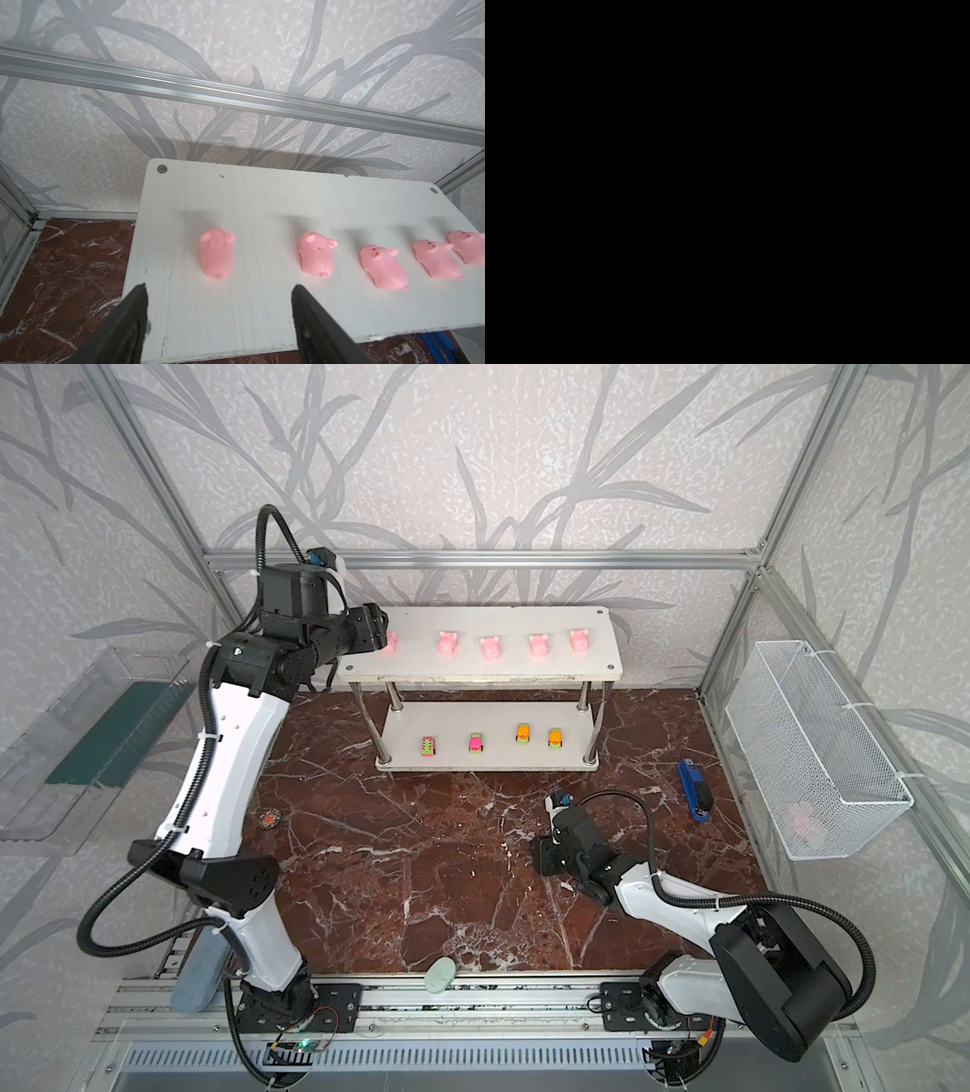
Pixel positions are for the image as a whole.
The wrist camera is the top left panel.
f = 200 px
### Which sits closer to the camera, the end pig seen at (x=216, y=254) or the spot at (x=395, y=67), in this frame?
The end pig seen at (x=216, y=254)

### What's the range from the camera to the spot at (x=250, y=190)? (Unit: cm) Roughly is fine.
About 28 centimeters

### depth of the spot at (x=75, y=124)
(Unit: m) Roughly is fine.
About 0.36 meters

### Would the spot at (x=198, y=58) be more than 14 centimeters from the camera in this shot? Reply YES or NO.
YES

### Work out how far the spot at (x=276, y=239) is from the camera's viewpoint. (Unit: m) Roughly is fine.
About 0.24 meters

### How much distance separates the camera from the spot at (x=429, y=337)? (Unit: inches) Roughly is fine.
About 24 inches

